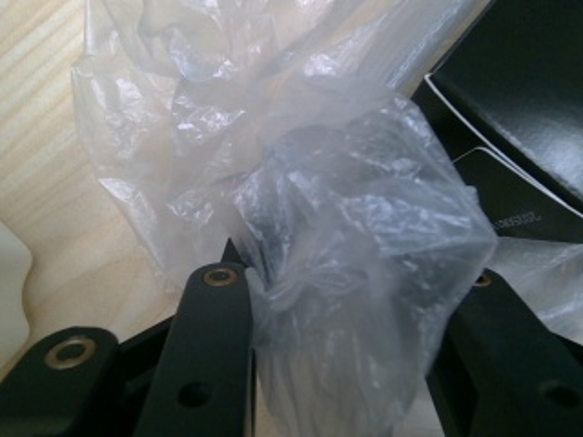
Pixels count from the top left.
From where this photo was taken, how far away is the spot at column 487, row 301? Spell it out.
Seven centimetres
Calculate the distance from the spot at column 549, row 95 to the spot at column 113, row 148. Spell it out.
Ten centimetres
Answer this for the image: the spot at column 534, row 255 closer to the camera than the spot at column 582, row 126? (Y/N)
N
Tell me the distance from the viewpoint to the spot at column 549, row 95. Spell it out.
Seven centimetres
the camera and the spot at column 104, row 257 less than 20 centimetres apart? (Y/N)
Y
How much distance separates the camera from the spot at column 170, row 223? Spell it out.
Eleven centimetres
Quick one: depth of the spot at column 113, row 148? Spell it out.
Eleven centimetres
